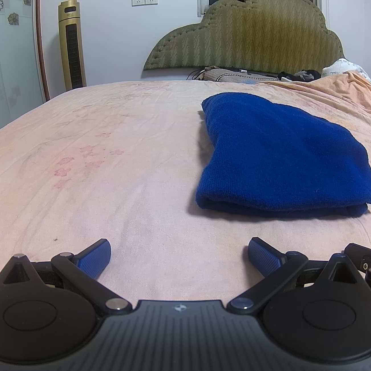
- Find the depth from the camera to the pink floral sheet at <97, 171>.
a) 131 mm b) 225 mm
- b)
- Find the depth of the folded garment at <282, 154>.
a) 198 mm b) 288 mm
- a)
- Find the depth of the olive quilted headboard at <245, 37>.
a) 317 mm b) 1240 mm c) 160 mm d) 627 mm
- b)
